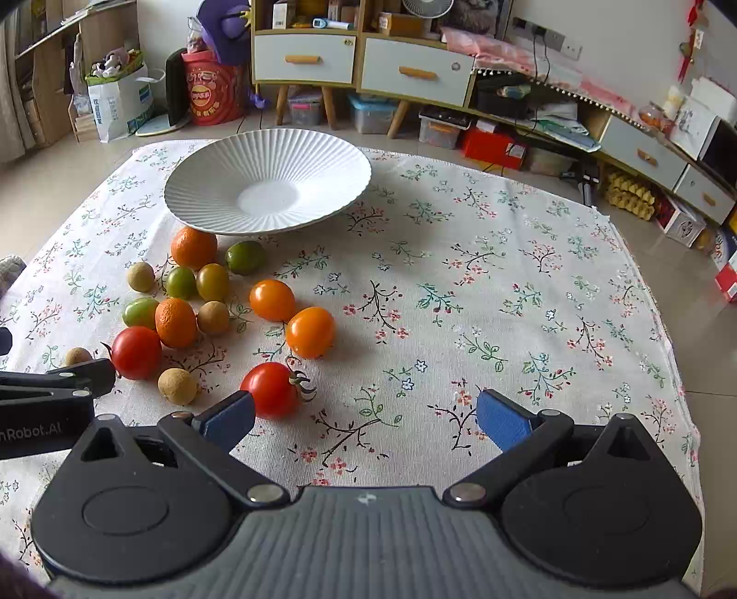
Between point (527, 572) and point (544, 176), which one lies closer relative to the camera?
point (527, 572)

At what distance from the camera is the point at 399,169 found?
1.310ft

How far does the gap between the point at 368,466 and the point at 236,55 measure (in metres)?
1.396

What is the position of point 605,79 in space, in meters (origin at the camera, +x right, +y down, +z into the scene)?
(1.005, -0.979, 0.914)

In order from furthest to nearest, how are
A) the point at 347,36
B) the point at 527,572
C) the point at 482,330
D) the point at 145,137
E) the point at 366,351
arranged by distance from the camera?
the point at 145,137, the point at 347,36, the point at 482,330, the point at 366,351, the point at 527,572

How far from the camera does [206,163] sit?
0.327 metres

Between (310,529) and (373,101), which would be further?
(373,101)

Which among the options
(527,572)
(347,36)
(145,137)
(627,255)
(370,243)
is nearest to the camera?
(527,572)

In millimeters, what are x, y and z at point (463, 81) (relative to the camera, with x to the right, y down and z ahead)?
(325, -767, 915)

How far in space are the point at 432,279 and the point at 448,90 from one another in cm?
99.8

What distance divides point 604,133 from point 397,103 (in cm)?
78.5

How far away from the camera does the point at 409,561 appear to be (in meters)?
0.040

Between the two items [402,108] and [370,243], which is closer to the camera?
[370,243]

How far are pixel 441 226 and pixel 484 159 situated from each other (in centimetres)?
98.6

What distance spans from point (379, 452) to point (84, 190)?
4.555 feet

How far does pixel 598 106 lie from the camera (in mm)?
840

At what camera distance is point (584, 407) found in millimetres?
227

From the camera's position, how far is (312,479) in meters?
0.189

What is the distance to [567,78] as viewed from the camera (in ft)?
2.688

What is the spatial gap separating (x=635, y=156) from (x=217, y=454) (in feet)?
4.986

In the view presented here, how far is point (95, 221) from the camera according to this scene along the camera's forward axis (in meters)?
0.311

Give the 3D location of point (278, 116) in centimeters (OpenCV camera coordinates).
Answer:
(-33.6, -75.6, 113.7)

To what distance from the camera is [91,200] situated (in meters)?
0.336
